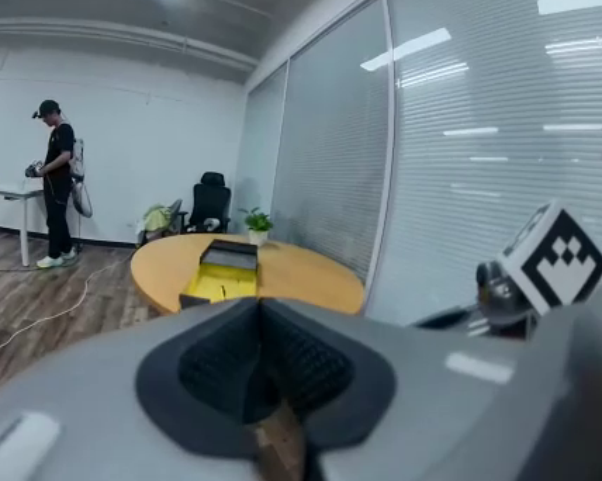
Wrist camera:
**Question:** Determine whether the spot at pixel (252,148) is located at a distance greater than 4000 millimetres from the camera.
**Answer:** No.

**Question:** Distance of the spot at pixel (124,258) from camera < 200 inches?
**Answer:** Yes.

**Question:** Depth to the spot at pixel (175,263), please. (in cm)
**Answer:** Close to 74.1 centimetres.

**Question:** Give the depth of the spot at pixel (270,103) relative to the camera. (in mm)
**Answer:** 1871 millimetres, roughly.

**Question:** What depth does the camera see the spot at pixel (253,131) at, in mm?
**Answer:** The camera is 2220 millimetres from the spot at pixel (253,131).

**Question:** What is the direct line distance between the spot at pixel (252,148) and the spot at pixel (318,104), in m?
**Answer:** Approximately 1.175 metres.

